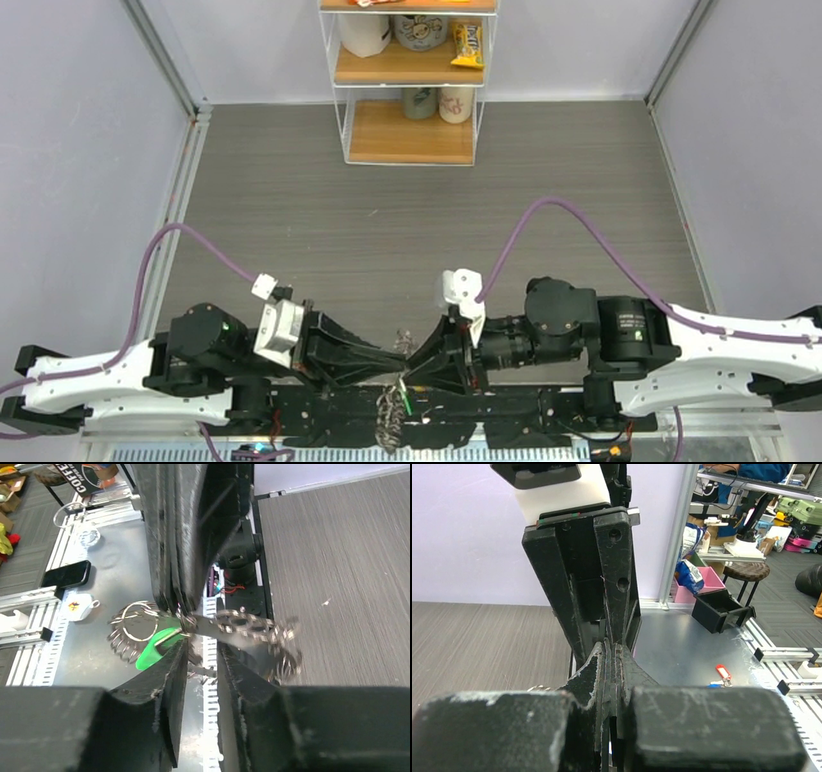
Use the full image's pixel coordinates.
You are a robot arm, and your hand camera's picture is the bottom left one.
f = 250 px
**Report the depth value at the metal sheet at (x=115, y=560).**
25.8 inches

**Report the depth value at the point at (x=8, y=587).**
78.5 inches

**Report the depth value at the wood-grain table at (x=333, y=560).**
20.0 inches

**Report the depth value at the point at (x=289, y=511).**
23.4 inches

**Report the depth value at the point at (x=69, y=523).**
30.8 inches

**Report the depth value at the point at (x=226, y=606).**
20.0 inches

